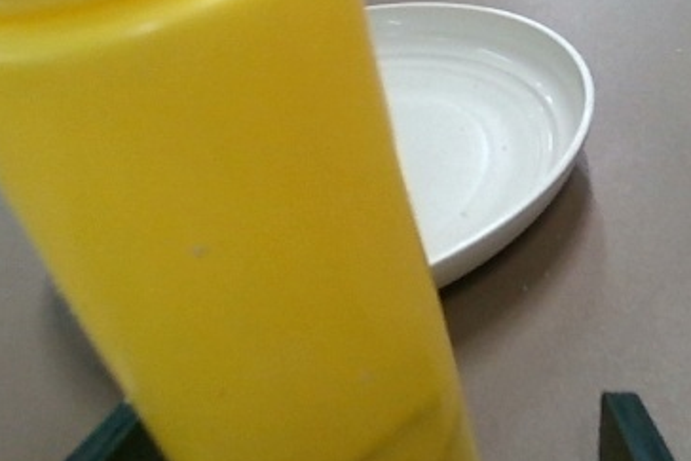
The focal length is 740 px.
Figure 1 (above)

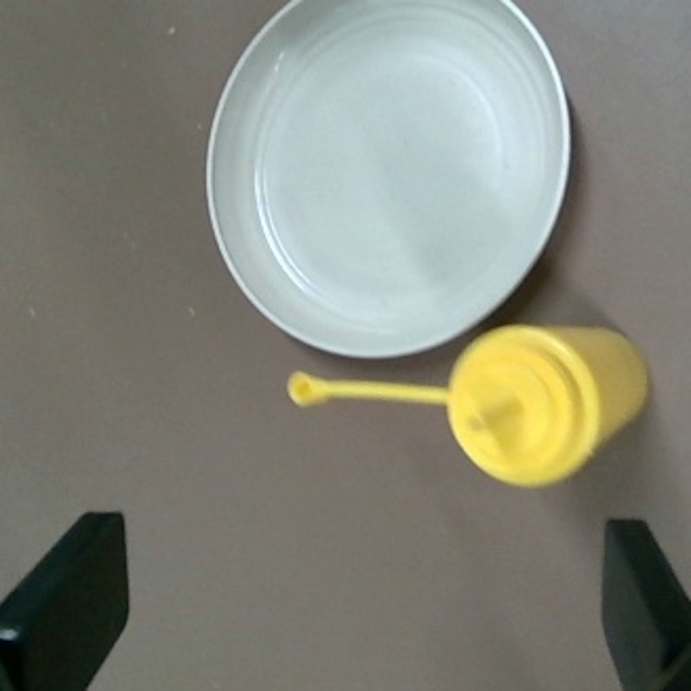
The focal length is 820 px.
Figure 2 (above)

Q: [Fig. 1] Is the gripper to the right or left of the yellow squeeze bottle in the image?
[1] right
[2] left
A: 1
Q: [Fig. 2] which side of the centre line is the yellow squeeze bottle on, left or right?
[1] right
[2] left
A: 1
